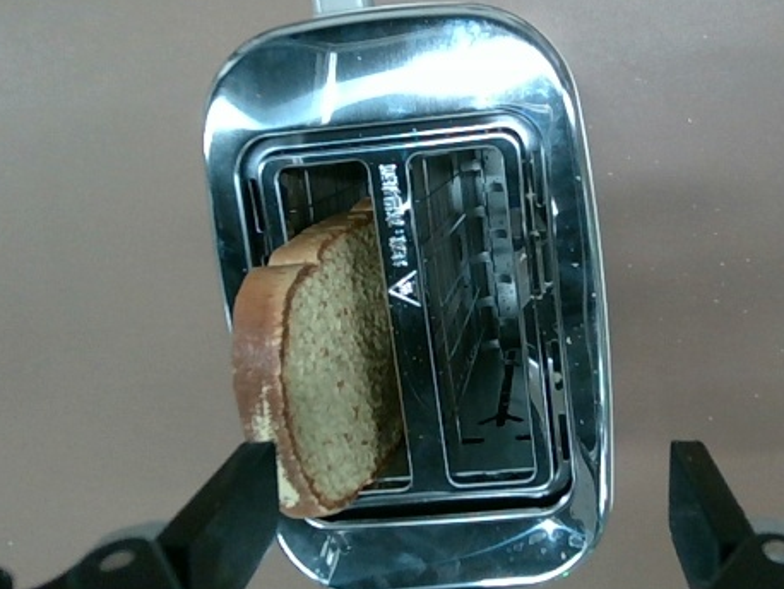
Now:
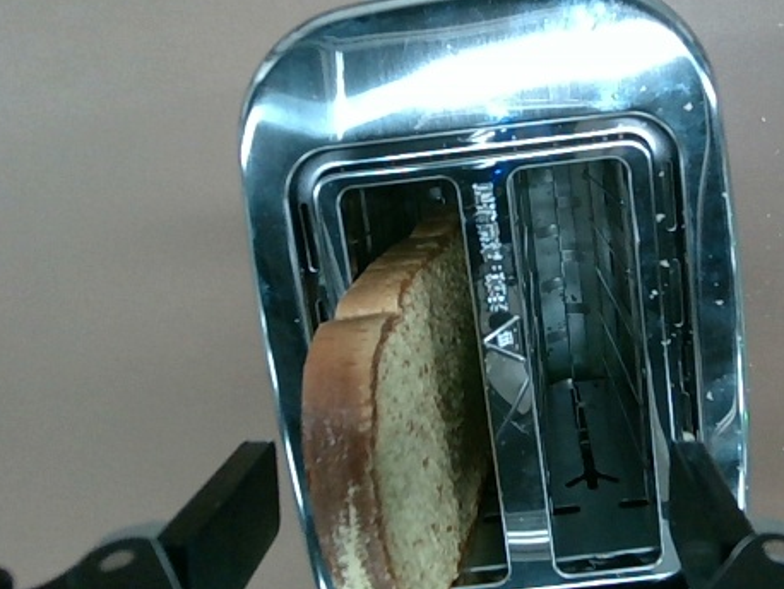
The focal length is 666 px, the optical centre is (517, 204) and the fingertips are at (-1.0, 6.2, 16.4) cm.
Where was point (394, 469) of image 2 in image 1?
[304, 380]
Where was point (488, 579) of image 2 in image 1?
[396, 486]
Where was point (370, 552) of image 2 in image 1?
[279, 437]
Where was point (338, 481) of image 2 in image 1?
[255, 382]
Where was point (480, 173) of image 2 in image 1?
[385, 157]
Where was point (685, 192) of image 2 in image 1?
[545, 175]
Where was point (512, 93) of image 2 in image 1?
[407, 94]
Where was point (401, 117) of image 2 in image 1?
[324, 112]
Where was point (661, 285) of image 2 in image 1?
[531, 250]
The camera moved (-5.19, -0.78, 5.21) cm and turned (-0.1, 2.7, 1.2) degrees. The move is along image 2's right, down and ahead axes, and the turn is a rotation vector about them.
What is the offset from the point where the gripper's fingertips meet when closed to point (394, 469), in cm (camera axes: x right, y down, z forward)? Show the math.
Same point in image 1: (304, 380)
Lens distortion: small
Without the rotation = (304, 380) rotated by (0.1, -2.7, -1.2) degrees = (273, 386)
Parallax in x = 273 - 394 = -121 px
Pixels from centre = 273 - 517 = -244 px
Depth = (focal length · move right - pixels from centre · move ahead) / parallax = (666 · (-5.19) - (-244) · 5.21) / (-121) = (-3456.54 - (-1271.24)) / (-121) = -2185.3 / (-121) = 18.1 cm
Right of the camera = (x - centre x) · depth / focal length = (394 - 517) · 18.1 / 666 = -3.3 cm
Down from the camera = (y - centre y) · depth / focal length = (469 - 204) · 18.1 / 666 = 7.2 cm
Offset = (right, down, depth) - fingertips = (-3.3, 7.2, 18.1) - (-1.0, 6.2, 16.4) = (-2.3, 1.0, 1.7) cm
Would closing now pinch that exact spot? no
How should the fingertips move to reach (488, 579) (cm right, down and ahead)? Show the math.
Same point in image 1: (396, 486)
Lens distortion: small
Without the rotation = (396, 486) rotated by (0.1, -2.7, -1.2) degrees = (369, 490)
Parallax in x = 369 - 488 = -119 px
Pixels from centre = 369 - 517 = -148 px
Depth = (focal length · move right - pixels from centre · move ahead) / parallax = (666 · (-5.19) - (-148) · 5.21) / (-119) = (-3456.54 - (-771.08)) / (-119) = -2685.46 / (-119) = 22.6 cm
Right of the camera ≈ -1.0 cm
Down from the camera ≈ 12.9 cm
Offset = (right, down, depth) - fingertips = (-1.0, 12.9, 22.6) - (-1.0, 6.2, 16.4) = (0.0, 6.7, 6.2) cm
Would closing now pinch that exact spot? no
